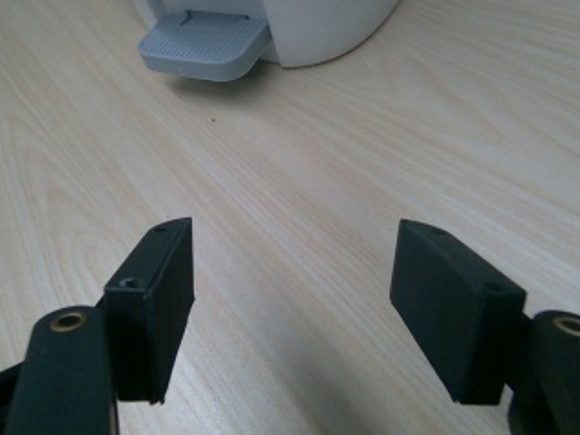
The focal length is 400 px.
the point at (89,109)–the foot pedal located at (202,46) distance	0.09 metres
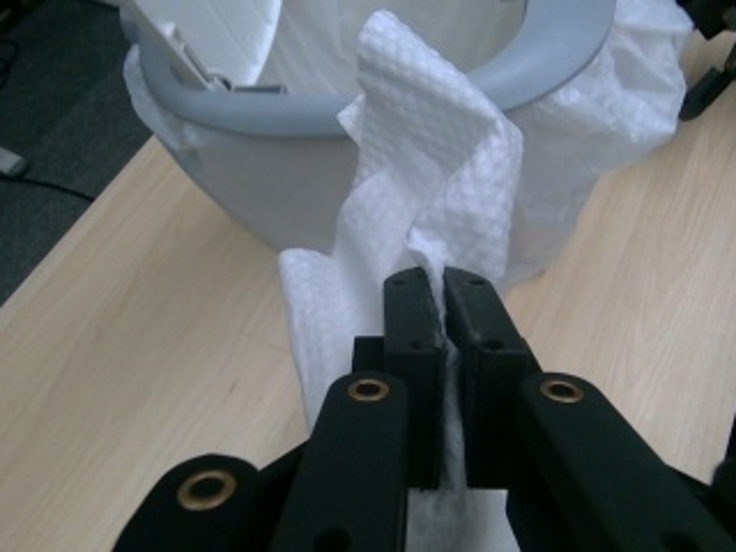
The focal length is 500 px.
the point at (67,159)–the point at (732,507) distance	1.82 metres
